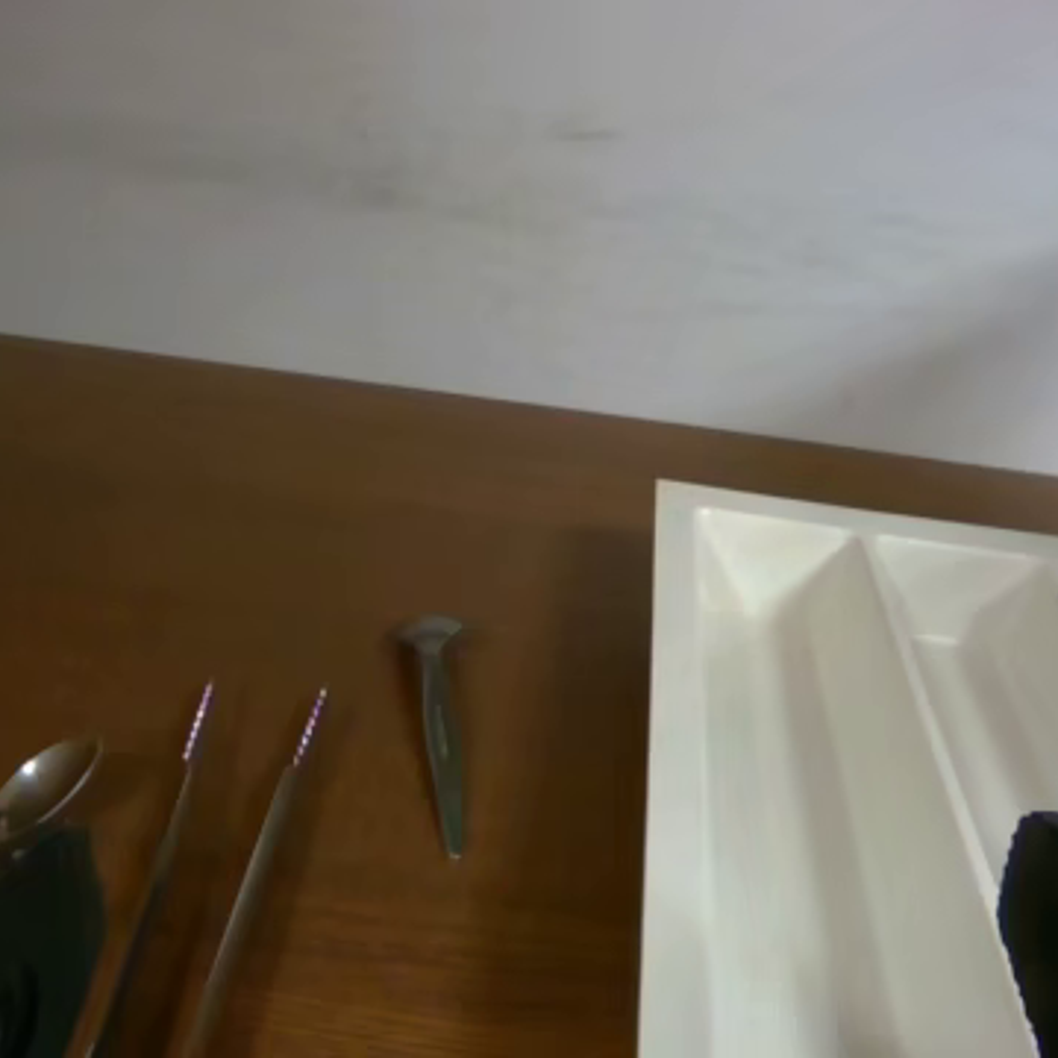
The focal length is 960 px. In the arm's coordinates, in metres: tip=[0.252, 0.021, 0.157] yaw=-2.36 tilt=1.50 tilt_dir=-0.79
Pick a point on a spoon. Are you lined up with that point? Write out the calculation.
Spoon: pixel (42, 783)
Going straight down, the gripper lands: below the image
Error right in the image ≈ -0.148 m
Error up in the image ≈ 0.157 m
Image right, in the arm's axes = (cos(yaw), sin(yaw)) = (cos(-2.36), sin(-2.36)) = (-0.710, -0.704)
Image up, in the arm's axes = (-sin(yaw), cos(yaw)) = (0.704, -0.710)
Move = error right × image right + error up × image up = -0.148 × (-0.710, -0.704) + 0.157 × (0.704, -0.710) = (0.216, -0.007) m
Goal = tip + move = (0.252, 0.021) + (0.216, -0.007) = (0.468, 0.014) m
Length of the move = √(0.216² + (-0.007)²) = 0.216 m
Lined up (within 0.02 m)? 0.216 ≥ 0.02, so no
